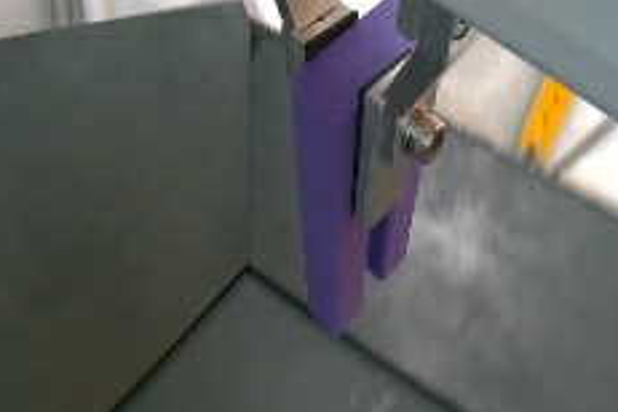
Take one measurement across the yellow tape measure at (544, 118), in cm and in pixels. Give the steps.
True span ≈ 3.2 cm
Edge pixels: (531, 113), (560, 125)
Apparent span = √((560 - 531)² + (125 - 113)²) = 31 px
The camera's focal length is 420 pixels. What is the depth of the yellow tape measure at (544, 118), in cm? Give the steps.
Depth = focal length · true span / apparent span = 420 · 3.2 / 31 = 43.4 cm
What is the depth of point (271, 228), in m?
0.456
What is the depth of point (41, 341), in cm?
27.7
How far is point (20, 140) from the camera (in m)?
0.284
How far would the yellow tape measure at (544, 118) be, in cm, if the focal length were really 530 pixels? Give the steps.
Depth = focal length · true span / apparent span = 530 · 3.2 / 31 = 54.7 cm
